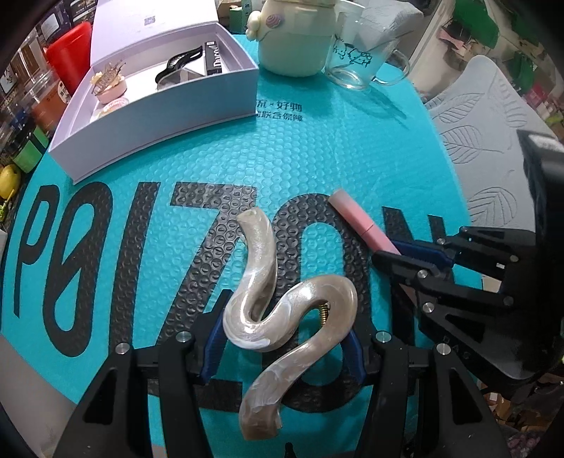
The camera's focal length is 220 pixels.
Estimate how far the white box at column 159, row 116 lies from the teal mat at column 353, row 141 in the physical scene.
0.197 meters
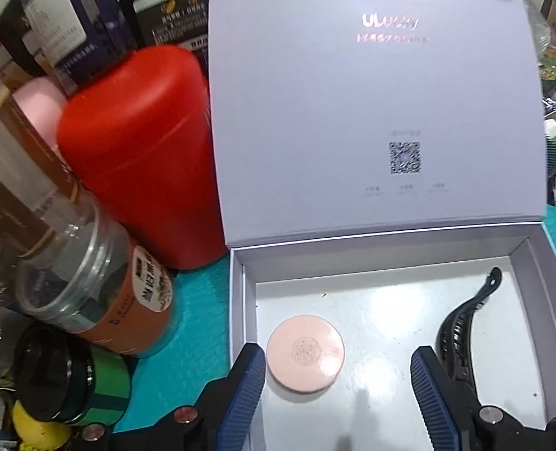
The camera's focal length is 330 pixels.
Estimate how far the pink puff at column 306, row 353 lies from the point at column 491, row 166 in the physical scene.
0.171 meters
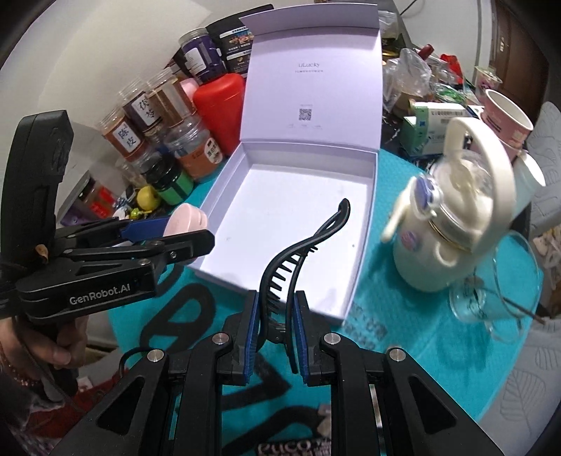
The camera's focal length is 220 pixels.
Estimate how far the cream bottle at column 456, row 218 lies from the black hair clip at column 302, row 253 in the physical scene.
0.116 meters
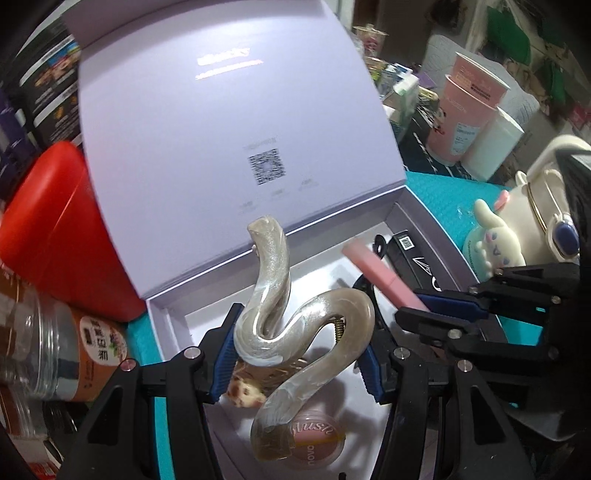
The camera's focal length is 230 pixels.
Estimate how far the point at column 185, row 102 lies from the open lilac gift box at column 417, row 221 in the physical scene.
0.201 meters
